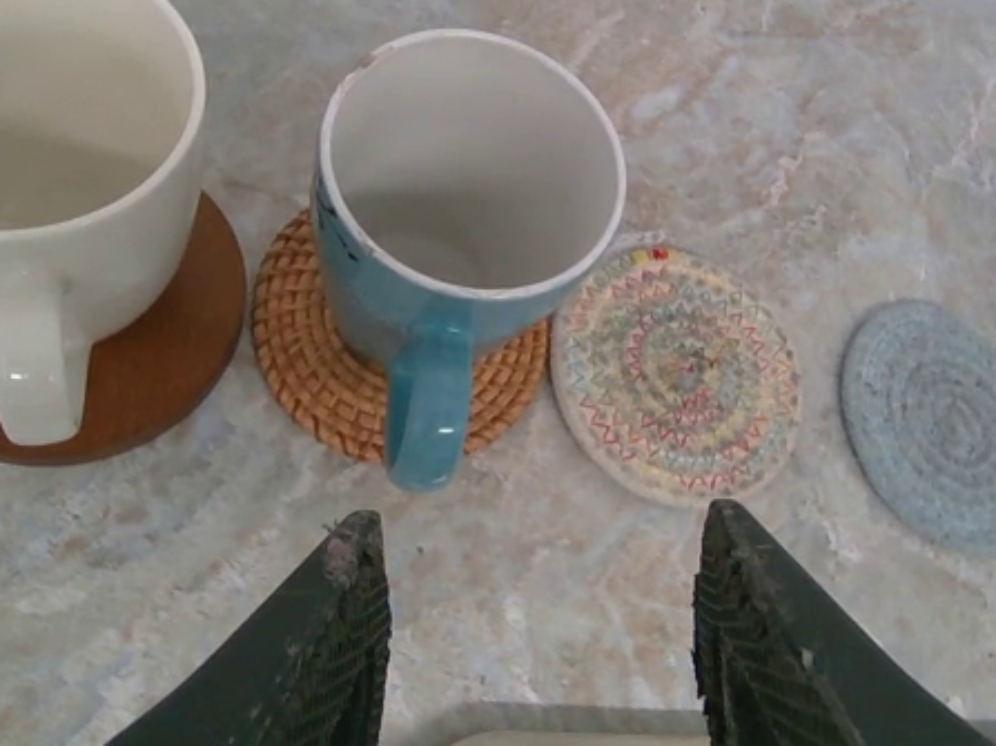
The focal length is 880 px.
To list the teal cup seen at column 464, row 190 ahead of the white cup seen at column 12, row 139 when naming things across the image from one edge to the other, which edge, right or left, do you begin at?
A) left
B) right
B) right
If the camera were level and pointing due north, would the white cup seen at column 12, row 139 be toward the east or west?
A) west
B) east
A) west
